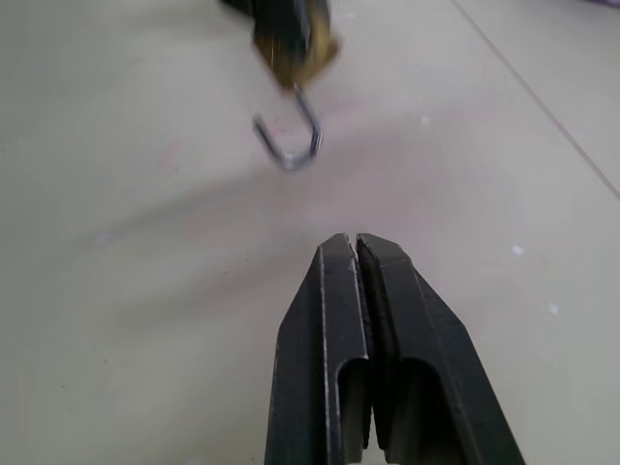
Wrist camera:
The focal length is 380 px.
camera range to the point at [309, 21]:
4.6 in
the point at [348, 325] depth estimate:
2.5 in
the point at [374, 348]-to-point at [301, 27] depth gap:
2.1 in
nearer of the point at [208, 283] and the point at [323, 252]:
the point at [323, 252]
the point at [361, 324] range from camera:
2.5 in
